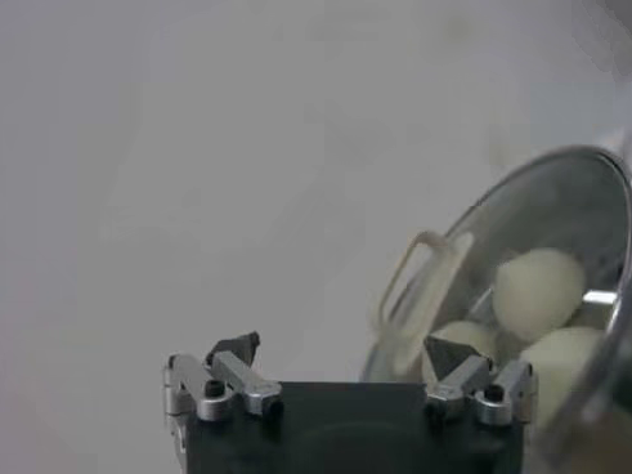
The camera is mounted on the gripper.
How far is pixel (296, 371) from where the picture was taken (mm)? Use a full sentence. Pixel (296, 371) has a depth from the camera of 616 millimetres.
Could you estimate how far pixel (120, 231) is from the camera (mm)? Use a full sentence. The z-distance from the camera to pixel (120, 231) is 617 millimetres.
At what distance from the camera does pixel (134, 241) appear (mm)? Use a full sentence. Relative to the camera, pixel (134, 241) sits at a depth of 617 millimetres.
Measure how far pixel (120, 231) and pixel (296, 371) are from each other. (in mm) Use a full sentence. The distance from pixel (120, 231) to pixel (296, 371) is 326 millimetres.
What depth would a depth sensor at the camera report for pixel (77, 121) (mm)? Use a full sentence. The camera's distance to pixel (77, 121) comes out to 624 millimetres.
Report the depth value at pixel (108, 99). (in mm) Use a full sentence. Pixel (108, 99) appears at a camera distance of 632 millimetres.
